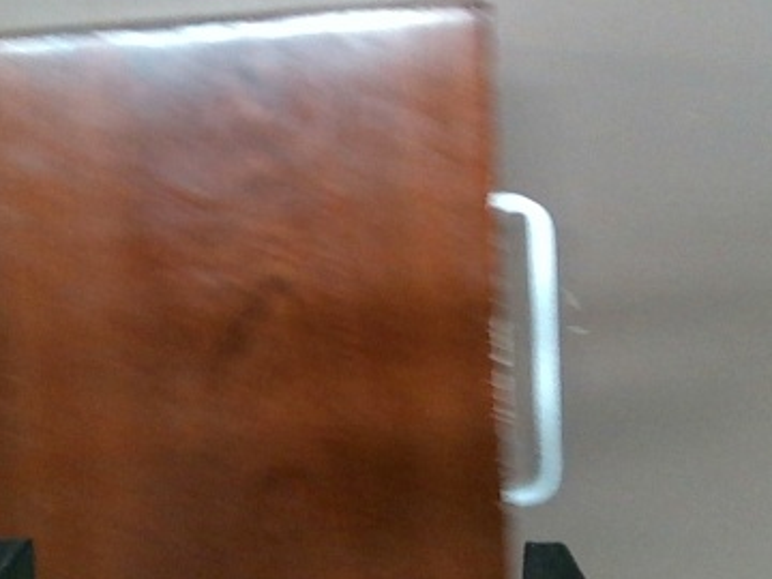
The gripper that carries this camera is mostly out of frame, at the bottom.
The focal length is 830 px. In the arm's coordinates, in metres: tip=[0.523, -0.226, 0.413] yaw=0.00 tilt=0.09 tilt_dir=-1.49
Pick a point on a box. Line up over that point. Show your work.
Box: at (209, 369)
Where the gripper would land: (306, 307)
Gap right in the image ≈ -0.044 m
Gap up in the image ≈ -0.028 m
Image right, in the arm's axes = (cos(yaw), sin(yaw)) = (cos(0.00), sin(0.00)) = (1.000, 0.000)
Image up, in the arm's axes = (-sin(yaw), cos(yaw)) = (0.000, 1.000)
Move = gap right × image right + gap up × image up = -0.044 × (1.000, 0.000) + (-0.028) × (0.000, 1.000) = (-0.044, -0.028) m
Goal = tip + move = (0.523, -0.226) + (-0.044, -0.028) = (0.479, -0.254) m
Length of the move = √((-0.044)² + (-0.028)²) = 0.052 m
Lined up before moving (within 0.02 m)? 0.052 ≥ 0.02, so no
